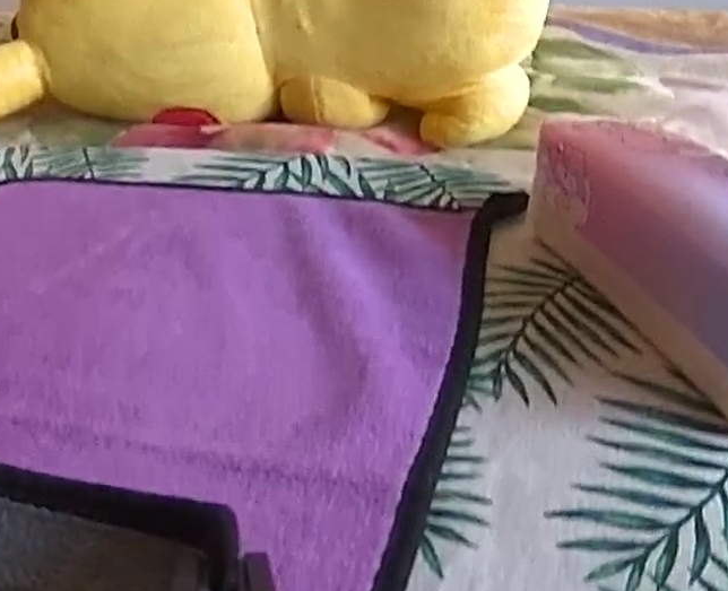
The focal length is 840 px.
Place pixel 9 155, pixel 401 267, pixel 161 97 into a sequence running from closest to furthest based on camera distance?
pixel 401 267, pixel 9 155, pixel 161 97

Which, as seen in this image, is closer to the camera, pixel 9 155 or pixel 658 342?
pixel 658 342

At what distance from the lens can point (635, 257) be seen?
0.314 meters

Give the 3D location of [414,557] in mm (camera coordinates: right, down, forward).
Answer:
(15, 72, 224)

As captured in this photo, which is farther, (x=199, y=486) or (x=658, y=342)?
(x=658, y=342)

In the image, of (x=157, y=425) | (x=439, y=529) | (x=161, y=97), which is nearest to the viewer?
(x=439, y=529)

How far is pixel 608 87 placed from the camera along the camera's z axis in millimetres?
615

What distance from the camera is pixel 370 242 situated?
1.213 ft

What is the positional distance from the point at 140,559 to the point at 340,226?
0.827 feet

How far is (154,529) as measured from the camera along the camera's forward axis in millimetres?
146

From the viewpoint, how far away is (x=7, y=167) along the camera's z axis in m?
0.473

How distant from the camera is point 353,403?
0.276 meters

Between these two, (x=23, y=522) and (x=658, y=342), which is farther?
(x=658, y=342)

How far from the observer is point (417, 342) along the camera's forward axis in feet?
1.006

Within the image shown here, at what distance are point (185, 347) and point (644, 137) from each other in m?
0.206

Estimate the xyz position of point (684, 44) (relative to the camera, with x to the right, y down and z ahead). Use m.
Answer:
(0.294, -0.227, 0.695)

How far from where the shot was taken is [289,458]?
254 millimetres

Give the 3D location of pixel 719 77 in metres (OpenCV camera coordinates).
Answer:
(0.305, -0.187, 0.649)

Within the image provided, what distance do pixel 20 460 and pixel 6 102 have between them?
0.371 m

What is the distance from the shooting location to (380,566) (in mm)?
220

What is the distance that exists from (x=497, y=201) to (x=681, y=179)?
11.6 cm

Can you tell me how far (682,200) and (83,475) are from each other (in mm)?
229

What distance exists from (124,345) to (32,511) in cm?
15.6
